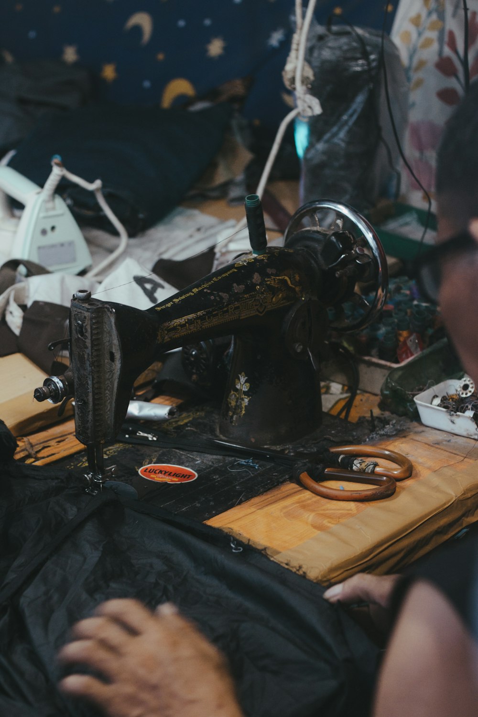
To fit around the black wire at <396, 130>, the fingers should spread 0.004 m.
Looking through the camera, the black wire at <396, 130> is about 1.463 m away.
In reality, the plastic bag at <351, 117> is 0.136 m wide.
